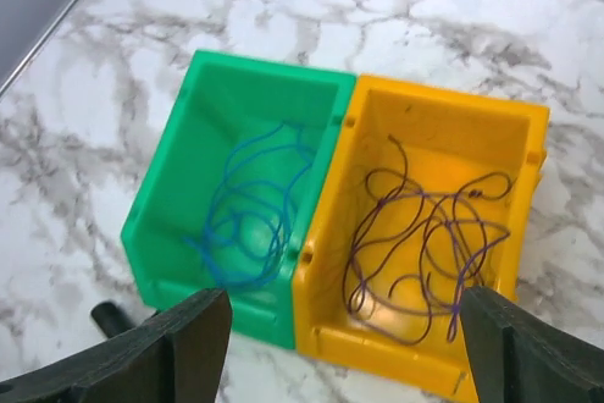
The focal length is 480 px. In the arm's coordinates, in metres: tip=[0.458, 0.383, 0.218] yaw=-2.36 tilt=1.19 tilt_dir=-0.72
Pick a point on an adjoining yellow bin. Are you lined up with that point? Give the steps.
Adjoining yellow bin: pixel (373, 310)
Spot straight below the gripper: (398, 342)
Offset right in the picture ≈ -0.021 m
Offset up in the picture ≈ 0.026 m
Picture right, in the arm's axes = (cos(yaw), sin(yaw)) = (cos(-2.36), sin(-2.36)) = (-0.710, -0.704)
Picture up, in the arm's axes = (-sin(yaw), cos(yaw)) = (0.704, -0.710)
Move = offset right × picture right + offset up × picture up = -0.021 × (-0.710, -0.704) + 0.026 × (0.704, -0.710) = (0.033, -0.004) m
Goal = tip + move = (0.458, 0.383) + (0.033, -0.004) = (0.491, 0.379) m
Length of the move = √(0.033² + (-0.004)²) = 0.033 m
Lined up (within 0.02 m)? 0.033 ≥ 0.02, so no
